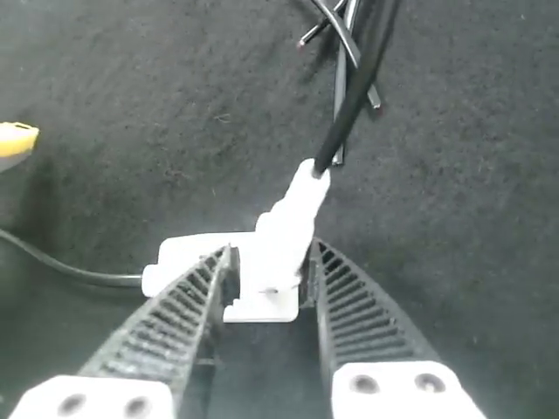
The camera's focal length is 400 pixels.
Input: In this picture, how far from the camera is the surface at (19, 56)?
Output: Approx. 20.5 cm
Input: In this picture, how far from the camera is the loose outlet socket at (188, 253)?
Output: Approx. 14.7 cm
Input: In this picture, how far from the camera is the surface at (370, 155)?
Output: Approx. 16.0 cm
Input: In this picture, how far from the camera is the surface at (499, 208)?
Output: Approx. 14.7 cm
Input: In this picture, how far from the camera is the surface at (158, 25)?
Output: Approx. 19.6 cm
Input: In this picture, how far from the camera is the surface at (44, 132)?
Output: Approx. 18.8 cm
